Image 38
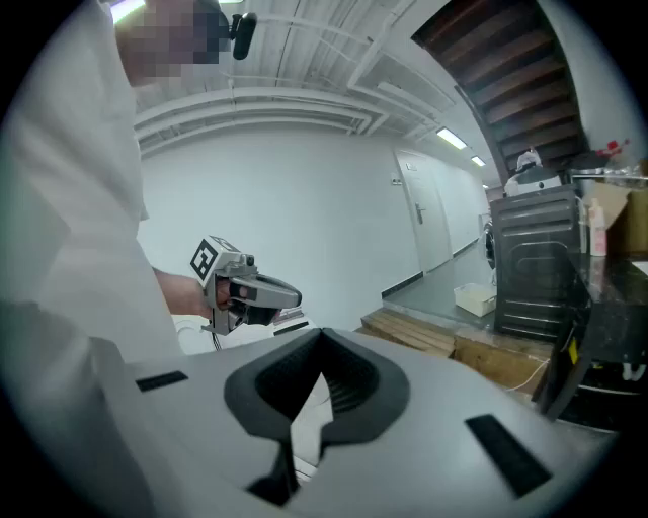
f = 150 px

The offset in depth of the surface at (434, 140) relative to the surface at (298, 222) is 1.14m.
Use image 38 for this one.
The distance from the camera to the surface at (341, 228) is 1.67m.
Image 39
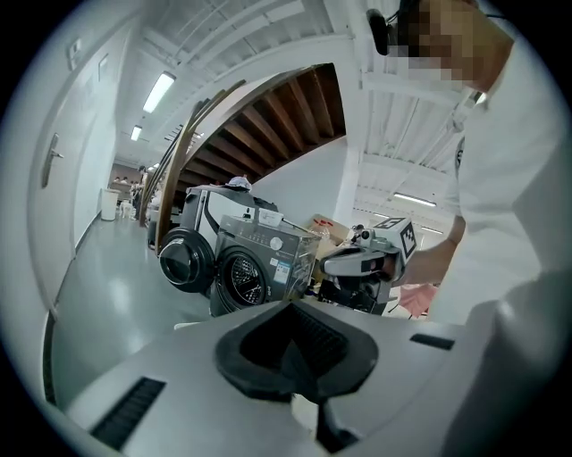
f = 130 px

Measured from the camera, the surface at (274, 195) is 2.40m away.
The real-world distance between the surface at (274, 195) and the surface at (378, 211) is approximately 4.66m.
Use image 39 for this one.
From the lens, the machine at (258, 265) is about 0.72m away.
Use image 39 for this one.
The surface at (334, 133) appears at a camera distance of 1.88m.
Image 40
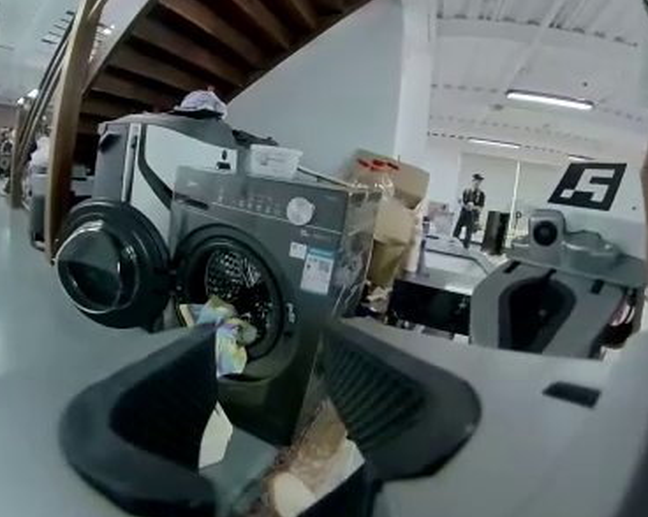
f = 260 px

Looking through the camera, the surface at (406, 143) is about 2.56m away.
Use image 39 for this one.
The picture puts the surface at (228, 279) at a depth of 0.90m.
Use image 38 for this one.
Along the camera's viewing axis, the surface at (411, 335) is 1.14m out.
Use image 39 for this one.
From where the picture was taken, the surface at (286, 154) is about 2.12m away.
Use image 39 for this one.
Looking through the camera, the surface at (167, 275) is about 0.79m away.
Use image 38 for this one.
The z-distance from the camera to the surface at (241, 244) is 1.28m.
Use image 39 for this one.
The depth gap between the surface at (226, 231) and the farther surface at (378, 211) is 4.02m.
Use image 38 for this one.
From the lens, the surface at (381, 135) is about 2.05m away.
